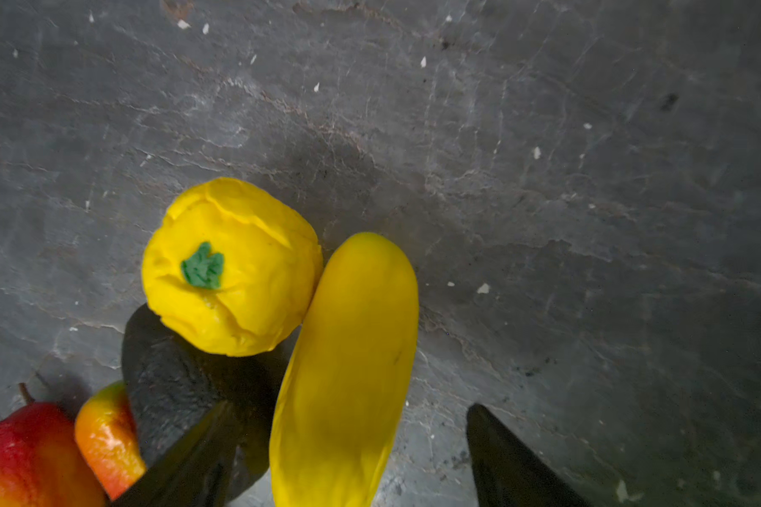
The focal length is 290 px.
If the robot picked up the avocado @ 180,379, which horizontal direction would it need to carry it to reach the long yellow fruit @ 344,390?
Options: left | right
right
is the bumpy yellow fruit @ 237,319 within 8.5 cm of the gripper fingertips, measured straight-line?
Options: No | Yes
Yes
